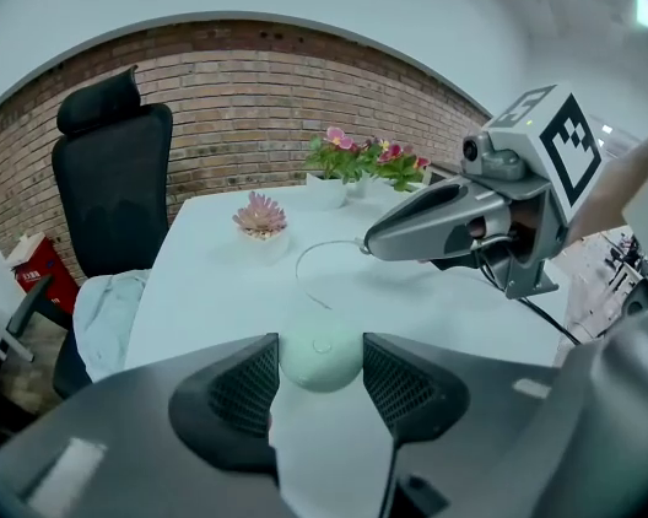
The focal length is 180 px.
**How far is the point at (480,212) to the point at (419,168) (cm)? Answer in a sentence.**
The 3D distance between the point at (480,212) and the point at (419,168) comes to 24.3 centimeters.

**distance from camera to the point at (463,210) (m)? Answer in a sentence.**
The distance between the lens and the point at (463,210) is 0.104 meters.

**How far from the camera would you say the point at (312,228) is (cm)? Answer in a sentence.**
The estimated depth of the point at (312,228) from the camera is 31.0 centimeters.

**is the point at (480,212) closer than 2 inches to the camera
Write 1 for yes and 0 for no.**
0

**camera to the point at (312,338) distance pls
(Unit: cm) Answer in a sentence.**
The camera sees the point at (312,338) at a depth of 9.7 centimeters.

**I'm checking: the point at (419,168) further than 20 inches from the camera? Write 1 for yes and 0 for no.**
0

